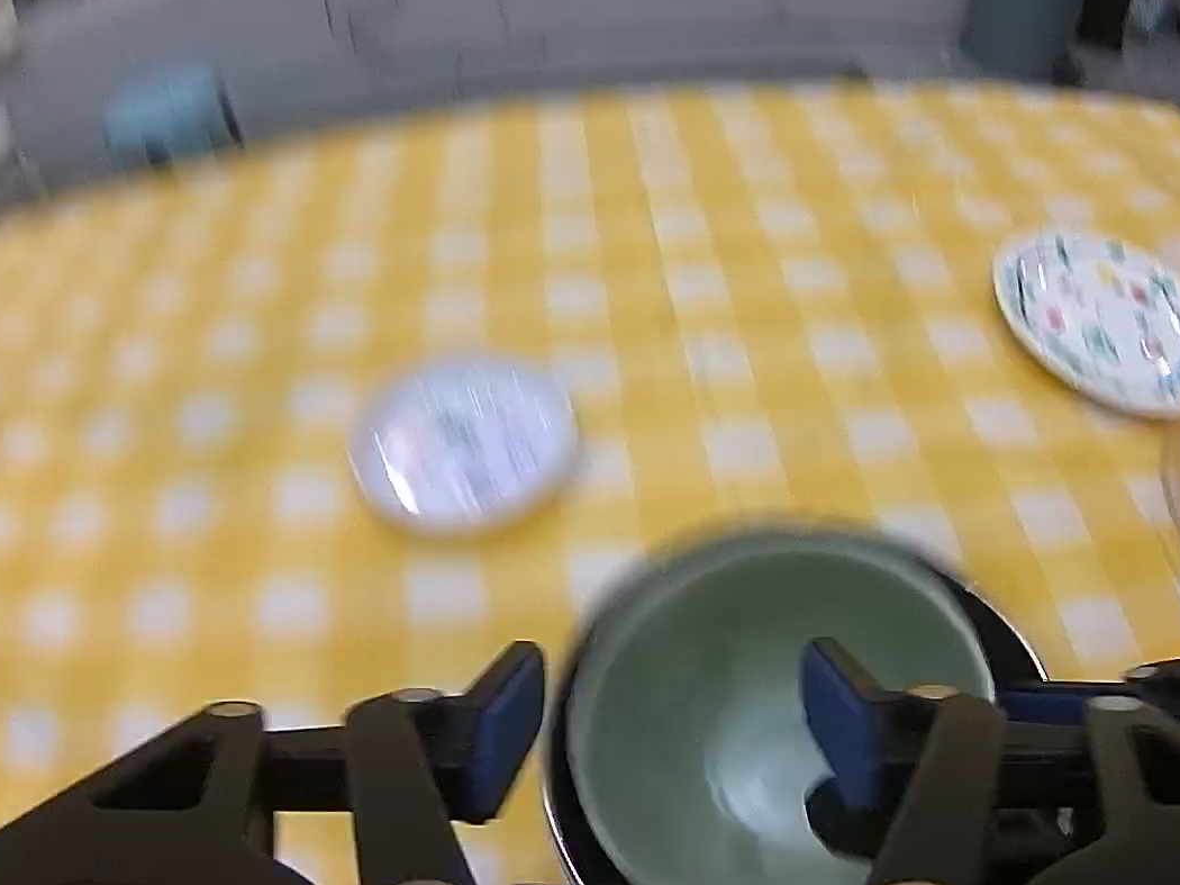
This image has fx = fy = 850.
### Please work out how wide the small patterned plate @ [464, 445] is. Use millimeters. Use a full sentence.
To grasp the small patterned plate @ [464, 445], the gripper must open about 98 millimeters.

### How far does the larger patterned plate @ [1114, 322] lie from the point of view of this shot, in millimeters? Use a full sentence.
The camera sees the larger patterned plate @ [1114, 322] at a depth of 416 millimeters.

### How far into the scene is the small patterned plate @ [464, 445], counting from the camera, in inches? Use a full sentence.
The distance from the camera to the small patterned plate @ [464, 445] is 14.0 inches.

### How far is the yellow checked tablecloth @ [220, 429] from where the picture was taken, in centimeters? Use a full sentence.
The camera is separated from the yellow checked tablecloth @ [220, 429] by 36.5 centimeters.

